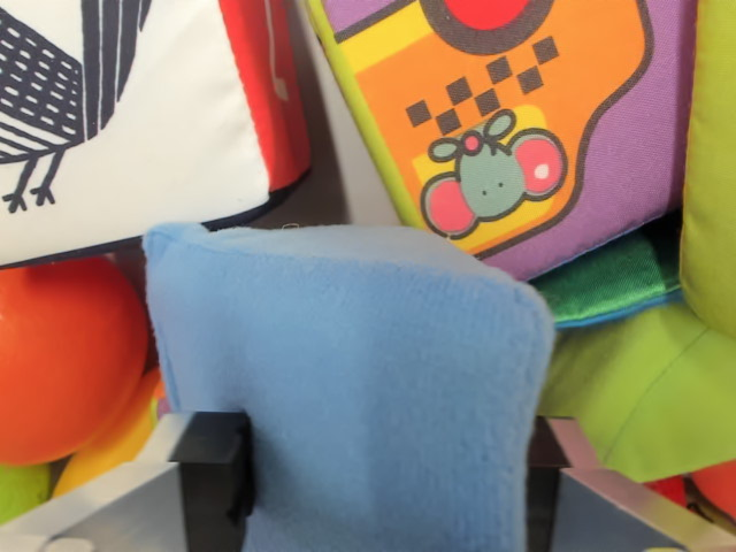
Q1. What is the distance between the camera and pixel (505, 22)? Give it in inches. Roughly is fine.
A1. Close to 4 inches.

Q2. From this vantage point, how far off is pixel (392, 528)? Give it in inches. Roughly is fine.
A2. I'd estimate 4 inches.

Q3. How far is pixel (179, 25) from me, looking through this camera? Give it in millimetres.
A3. About 120 millimetres.

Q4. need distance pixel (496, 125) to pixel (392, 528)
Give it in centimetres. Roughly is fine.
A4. Just about 8 centimetres.

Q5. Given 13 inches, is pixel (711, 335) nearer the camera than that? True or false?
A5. True.

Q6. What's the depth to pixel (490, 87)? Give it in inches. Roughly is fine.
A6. The depth is 5 inches.

